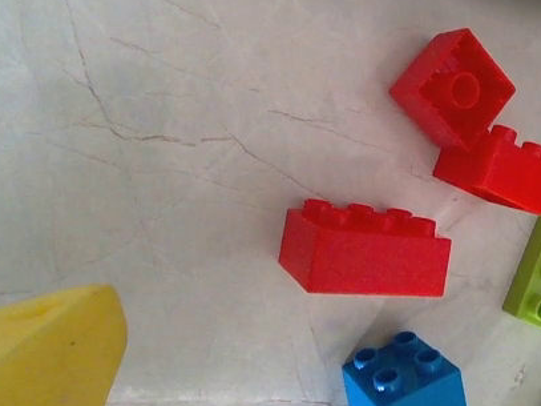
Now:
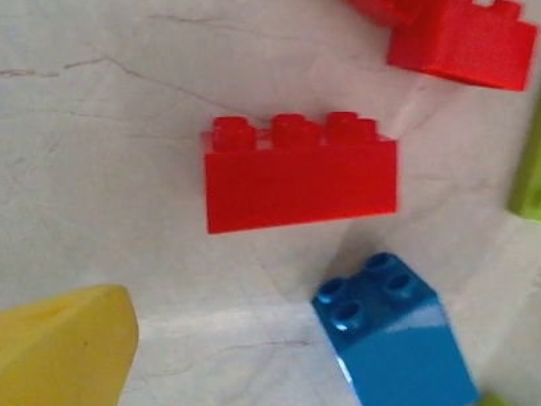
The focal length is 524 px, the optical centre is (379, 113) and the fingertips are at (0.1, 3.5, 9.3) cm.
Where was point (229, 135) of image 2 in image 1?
[320, 213]
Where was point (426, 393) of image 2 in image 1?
out of view
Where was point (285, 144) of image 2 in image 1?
[362, 227]
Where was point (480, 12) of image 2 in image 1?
[518, 151]
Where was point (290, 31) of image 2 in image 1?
[369, 139]
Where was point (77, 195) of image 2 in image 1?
[185, 245]
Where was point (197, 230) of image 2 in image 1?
[268, 290]
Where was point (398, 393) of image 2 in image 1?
out of view
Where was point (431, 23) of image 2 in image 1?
[483, 153]
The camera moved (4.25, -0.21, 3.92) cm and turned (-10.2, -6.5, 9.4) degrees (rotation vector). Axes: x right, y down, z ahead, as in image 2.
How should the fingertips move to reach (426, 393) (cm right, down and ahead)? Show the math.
Same point in image 1: out of view, so can't triangulate
Estimated depth ≈ 14.4 cm
Right of the camera = (x − centre x) × depth ÷ focal length = (426 − 379) × 14.4 ÷ 524 = 1.3 cm
Down from the camera = (y − centre y) × depth ÷ focal length = (393 − 113) × 14.4 ÷ 524 = 7.7 cm
Offset = (right, down, depth) − fingertips = (1.3, 7.7, 14.4) − (0.1, 3.5, 9.3) = (1.2, 4.2, 5.1) cm
Between the fingers? no
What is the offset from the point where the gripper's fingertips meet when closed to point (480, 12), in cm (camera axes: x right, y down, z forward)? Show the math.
Same point in image 1: (518, 151)
Lens distortion: small
Without the rotation = (518, 151) rotated by (10.2, 6.5, -9.4) degrees = (582, 28)
Shift in x = 582 − 480 = 102 px
Pixels from centre = 582 − 379 = 203 px
Depth = (focal length × move right − pixels from centre × move ahead) ÷ shift = (524 × 4.25 − 203 × 3.92) ÷ 102 = (2227 − 795.76) ÷ 102 = 1431.24 ÷ 102 = 14.0 cm
Right of the camera = (x − centre x) × depth ÷ focal length = (480 − 379) × 14.0 ÷ 524 = 2.7 cm
Down from the camera = (y − centre y) × depth ÷ focal length = (12 − 113) × 14.0 ÷ 524 = -2.7 cm
Offset = (right, down, depth) − fingertips = (2.7, -2.7, 14.0) − (0.1, 3.5, 9.3) = (2.6, -6.2, 4.7) cm
Between the fingers? no
